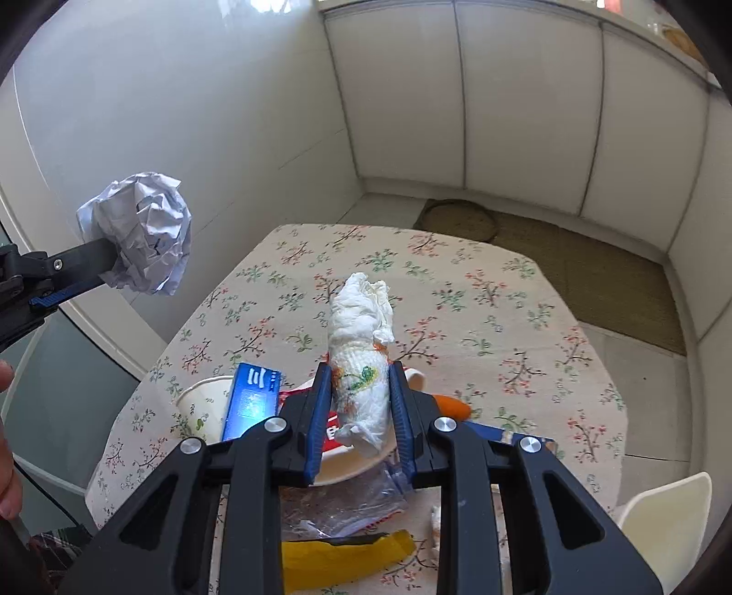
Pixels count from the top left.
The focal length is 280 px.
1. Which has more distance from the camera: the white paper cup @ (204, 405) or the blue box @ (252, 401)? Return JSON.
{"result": "white paper cup"}
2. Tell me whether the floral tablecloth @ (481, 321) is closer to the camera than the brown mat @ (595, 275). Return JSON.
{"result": true}
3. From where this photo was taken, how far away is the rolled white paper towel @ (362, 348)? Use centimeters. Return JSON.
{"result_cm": 11.8}
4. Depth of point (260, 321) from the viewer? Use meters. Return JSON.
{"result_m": 0.356}
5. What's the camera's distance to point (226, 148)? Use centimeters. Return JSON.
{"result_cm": 49.2}
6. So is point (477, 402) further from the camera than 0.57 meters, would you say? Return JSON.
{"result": false}
